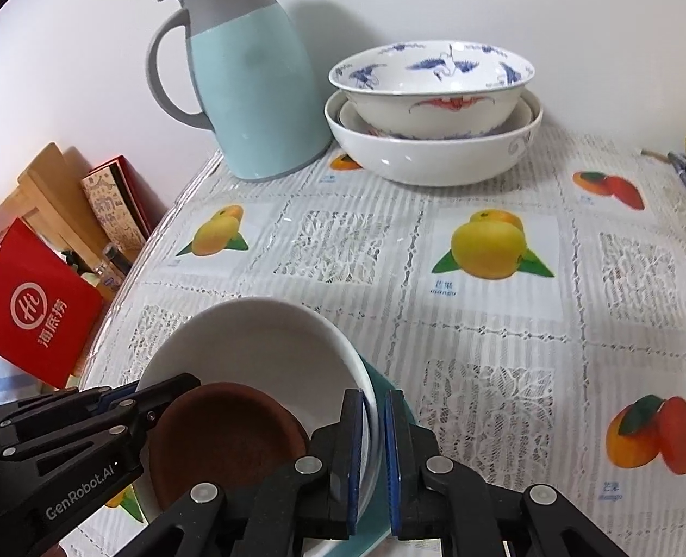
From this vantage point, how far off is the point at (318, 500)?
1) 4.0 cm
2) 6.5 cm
2) 6.5 cm
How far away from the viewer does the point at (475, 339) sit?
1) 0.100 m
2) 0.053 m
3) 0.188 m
3) 0.188 m
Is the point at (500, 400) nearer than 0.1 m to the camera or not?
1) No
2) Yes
1) No
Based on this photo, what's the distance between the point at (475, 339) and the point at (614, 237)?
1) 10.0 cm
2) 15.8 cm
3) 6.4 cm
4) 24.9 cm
2) 15.8 cm
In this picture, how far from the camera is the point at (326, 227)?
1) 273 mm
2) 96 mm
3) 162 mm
1) 273 mm
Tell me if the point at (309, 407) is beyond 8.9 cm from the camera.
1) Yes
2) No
1) Yes
